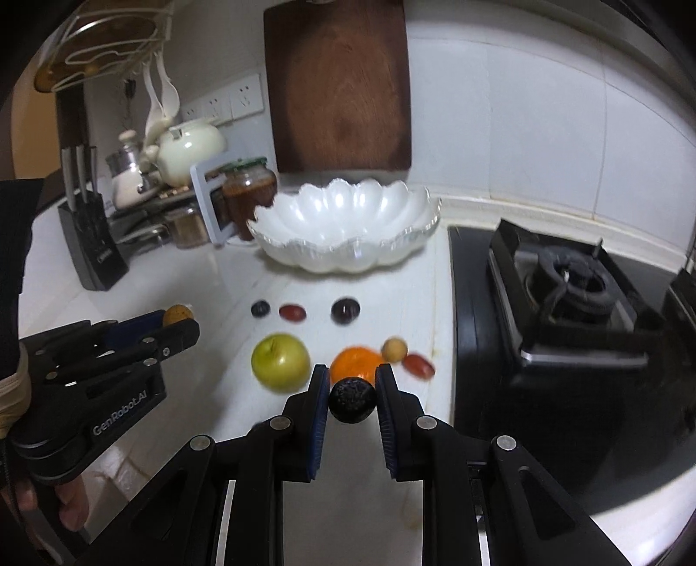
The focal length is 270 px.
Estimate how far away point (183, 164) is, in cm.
39.7
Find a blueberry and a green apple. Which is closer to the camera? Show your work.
Blueberry: pixel (259, 309), depth ~ 29.2 cm
Green apple: pixel (279, 358), depth ~ 19.3 cm
Comparison: 19.3 < 29.2
Closer to the camera: green apple
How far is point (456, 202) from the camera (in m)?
0.46
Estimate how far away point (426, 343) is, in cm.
24.6
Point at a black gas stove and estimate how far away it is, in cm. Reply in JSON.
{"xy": [576, 342], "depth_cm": 17.7}
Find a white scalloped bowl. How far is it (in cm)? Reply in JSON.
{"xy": [342, 227], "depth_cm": 45.4}
